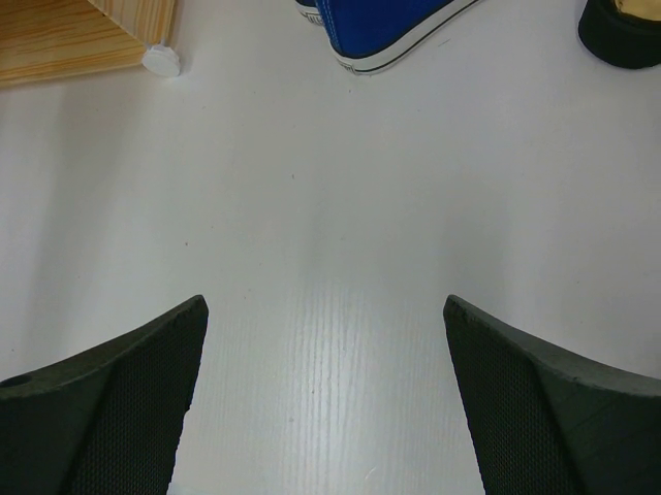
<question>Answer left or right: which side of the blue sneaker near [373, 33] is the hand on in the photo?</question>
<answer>left</answer>
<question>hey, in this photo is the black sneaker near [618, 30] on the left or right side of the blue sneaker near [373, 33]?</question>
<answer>right</answer>
